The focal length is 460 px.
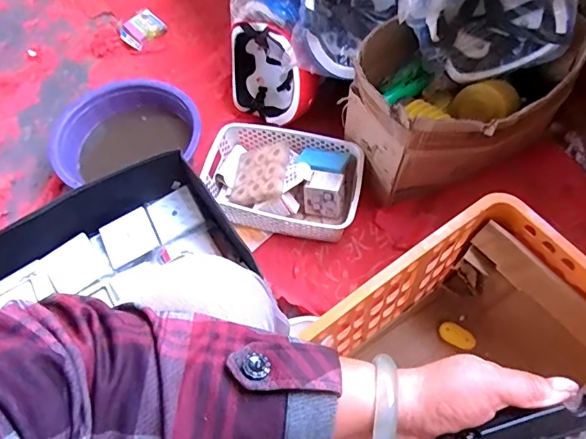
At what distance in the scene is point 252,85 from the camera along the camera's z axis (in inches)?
41.80

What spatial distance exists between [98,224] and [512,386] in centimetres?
74.4

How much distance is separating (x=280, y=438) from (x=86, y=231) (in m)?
0.675

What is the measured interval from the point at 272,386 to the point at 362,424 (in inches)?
2.39

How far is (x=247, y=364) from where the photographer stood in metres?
0.282

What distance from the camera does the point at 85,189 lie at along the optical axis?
0.767 meters

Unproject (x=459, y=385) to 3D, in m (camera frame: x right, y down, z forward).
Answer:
(0.101, 0.101, 0.277)

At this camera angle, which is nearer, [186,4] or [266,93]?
[266,93]

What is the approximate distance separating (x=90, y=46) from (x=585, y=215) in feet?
4.008

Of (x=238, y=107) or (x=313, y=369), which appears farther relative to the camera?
(x=238, y=107)

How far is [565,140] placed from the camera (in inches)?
36.53

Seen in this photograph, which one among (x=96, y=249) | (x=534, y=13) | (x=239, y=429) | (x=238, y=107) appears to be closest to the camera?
(x=239, y=429)

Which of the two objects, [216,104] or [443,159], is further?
[216,104]

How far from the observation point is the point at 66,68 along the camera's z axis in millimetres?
1166

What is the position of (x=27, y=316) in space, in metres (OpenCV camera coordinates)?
(-0.150, 0.055, 0.261)

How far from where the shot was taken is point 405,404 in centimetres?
28.4

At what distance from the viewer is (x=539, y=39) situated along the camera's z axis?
0.757m

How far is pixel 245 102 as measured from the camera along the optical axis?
3.427ft

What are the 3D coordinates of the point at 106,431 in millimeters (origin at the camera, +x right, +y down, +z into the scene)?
(-107, 121, 265)

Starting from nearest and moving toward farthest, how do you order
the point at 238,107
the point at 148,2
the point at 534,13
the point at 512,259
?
the point at 512,259 → the point at 534,13 → the point at 238,107 → the point at 148,2

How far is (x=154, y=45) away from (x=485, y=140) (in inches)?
34.78

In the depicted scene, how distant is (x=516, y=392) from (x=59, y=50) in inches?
51.90

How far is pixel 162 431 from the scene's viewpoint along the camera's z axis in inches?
10.64
